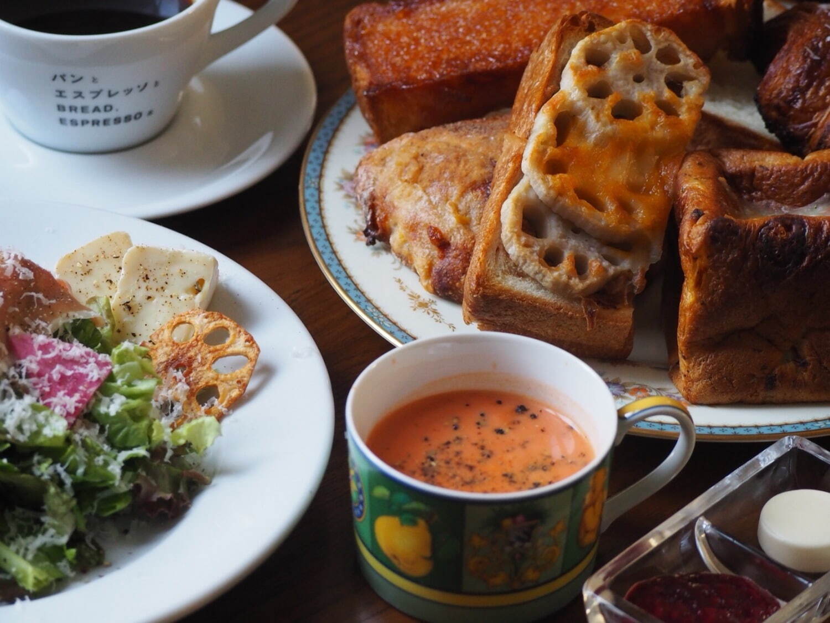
What distance is the tomato soup from the camera at, in inches? Answer in a sentence. -> The distance from the camera to the tomato soup is 18.4 inches.
What's the distance to the spot at (97, 226) from the camera position, in inches? Answer in a sentence. -> By my estimate, the spot at (97, 226) is 22.6 inches from the camera.
Which is closer: the cup handle at pixel (665, 466), the spot at (575, 152)? Answer in a sentence. -> Between the cup handle at pixel (665, 466) and the spot at (575, 152), the lens is nearest to the cup handle at pixel (665, 466).
Please determine how far apart the cup handle at pixel (665, 466) and the tomato soup at pixel (481, 441) are. In inches, please. Answer in a sentence. -> Measured in 3D, the distance from the cup handle at pixel (665, 466) to the tomato soup at pixel (481, 441) is 2.4 inches.
What is the depth value of the spot at (70, 327), in inches? Answer in a sentence. -> The estimated depth of the spot at (70, 327) from the camera is 20.5 inches.
Find out if the spot at (690, 69) is farther than 10 inches from the camera
(yes/no) -> yes
